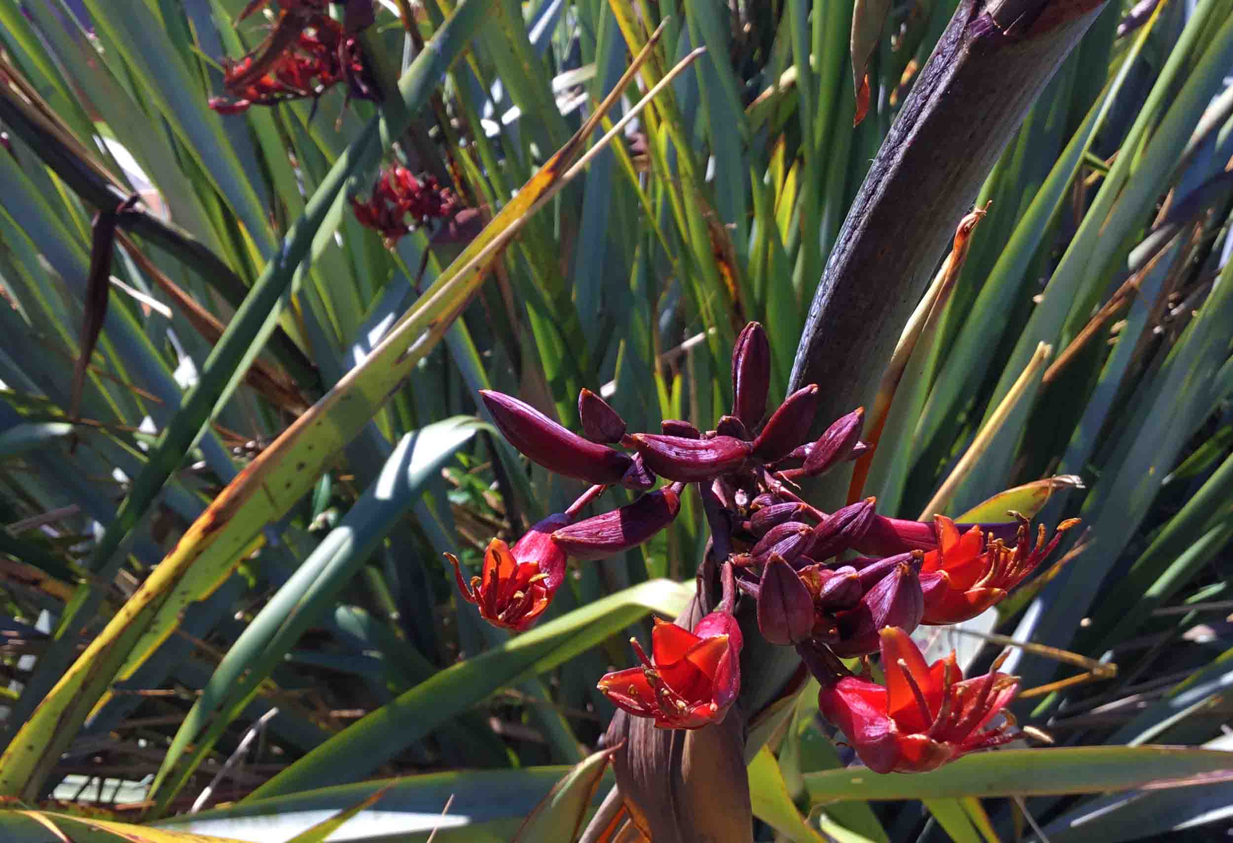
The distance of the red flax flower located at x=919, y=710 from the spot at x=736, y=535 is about six centimetres.
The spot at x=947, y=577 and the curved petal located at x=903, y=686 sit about four centimetres from each other.
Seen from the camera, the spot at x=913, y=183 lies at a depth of twenty-seven centimetres.
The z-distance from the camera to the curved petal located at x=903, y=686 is twenty-eight centimetres.
